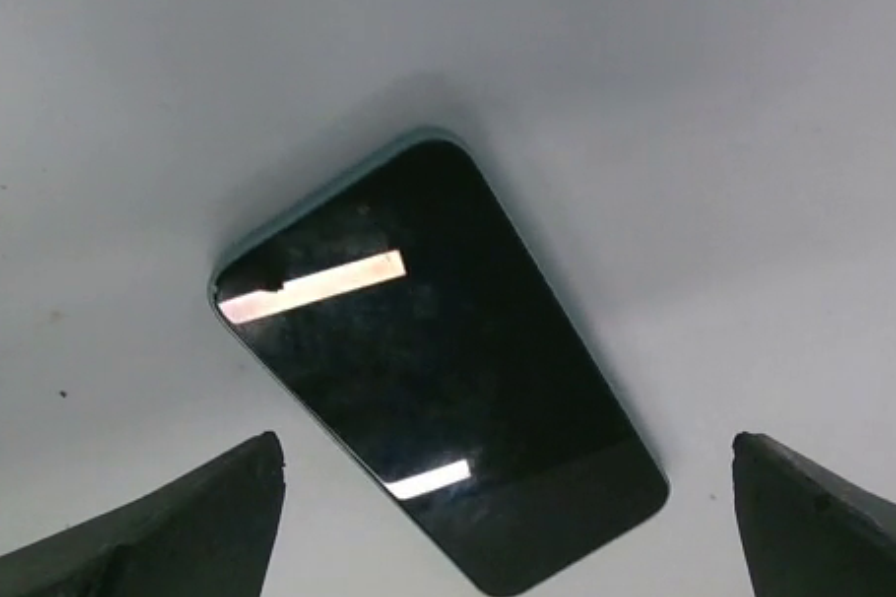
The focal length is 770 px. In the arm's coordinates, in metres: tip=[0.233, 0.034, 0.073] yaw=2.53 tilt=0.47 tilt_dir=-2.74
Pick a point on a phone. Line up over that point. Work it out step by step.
Phone: pixel (394, 302)
Where the gripper would land: (449, 332)
Gap right in the image ≈ -0.013 m
Gap up in the image ≈ 0.009 m
Image right, in the arm's axes = (cos(yaw), sin(yaw)) = (cos(2.53), sin(2.53)) = (-0.819, 0.574)
Image up, in the arm's axes = (-sin(yaw), cos(yaw)) = (-0.574, -0.819)
Move = gap right × image right + gap up × image up = -0.013 × (-0.819, 0.574) + 0.009 × (-0.574, -0.819) = (0.005, -0.015) m
Target = tip + move = (0.233, 0.034) + (0.005, -0.015) = (0.238, 0.019) m
Length of the move = √(0.005² + (-0.015)²) = 0.016 m
Lined up to begin with (within 0.02 m)? 0.016 < 0.02, so yes
